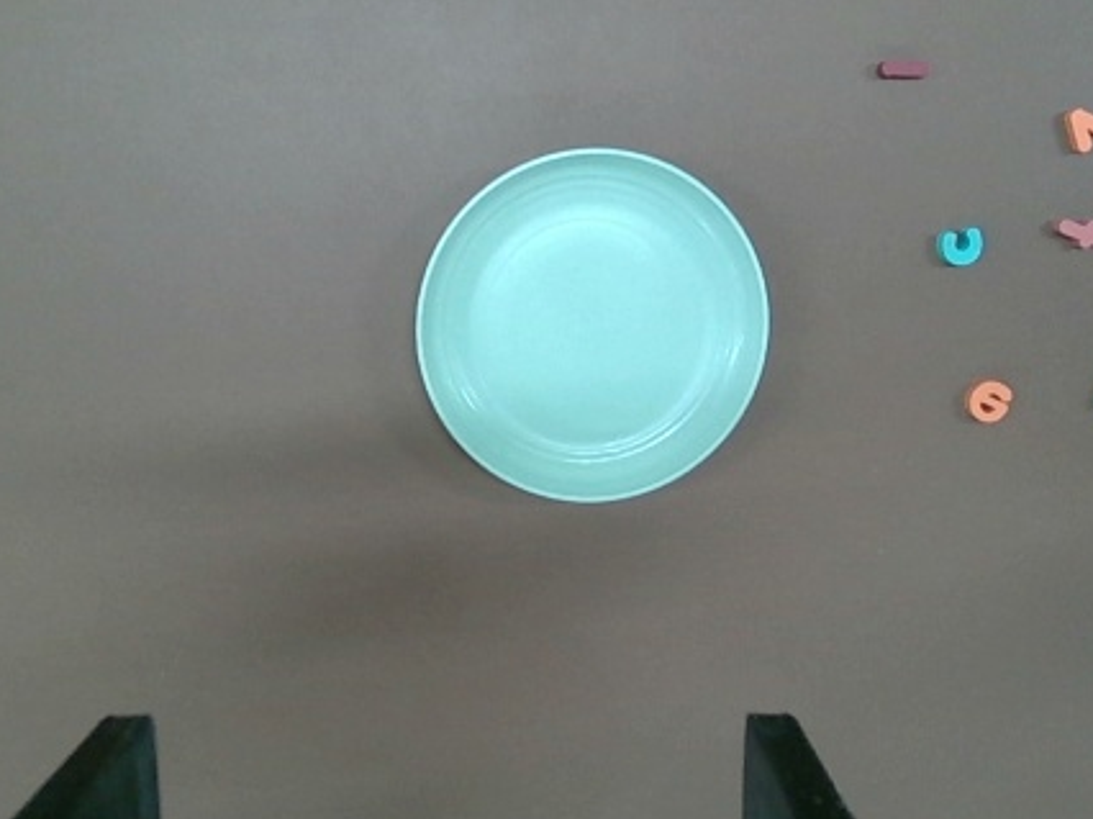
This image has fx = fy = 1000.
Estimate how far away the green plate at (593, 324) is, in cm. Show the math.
Actual size ≈ 19.7 cm
Edge pixels: (416, 326), (771, 326)
Size in pixels = 771 − 416 = 355 px
Distance from the camera = focal length × actual size / size in pixels = 1000 × 19.7 / 355 = 55.5 cm
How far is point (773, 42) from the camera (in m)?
0.562
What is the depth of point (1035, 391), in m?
0.607
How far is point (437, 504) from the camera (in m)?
0.586
